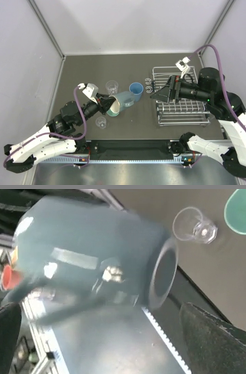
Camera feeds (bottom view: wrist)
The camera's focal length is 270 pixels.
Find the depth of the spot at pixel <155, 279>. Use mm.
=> It's about 178 mm away.
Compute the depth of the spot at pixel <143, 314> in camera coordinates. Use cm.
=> The camera is 64.0 cm from the spot at pixel <143, 314>.
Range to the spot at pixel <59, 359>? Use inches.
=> The camera is 33.6 in from the spot at pixel <59, 359>.
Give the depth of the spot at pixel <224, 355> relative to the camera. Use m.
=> Estimated at 0.098 m.
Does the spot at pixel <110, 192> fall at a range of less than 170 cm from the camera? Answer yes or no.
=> yes
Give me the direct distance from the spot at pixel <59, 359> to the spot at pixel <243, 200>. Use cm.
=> Close to 68.6 cm.
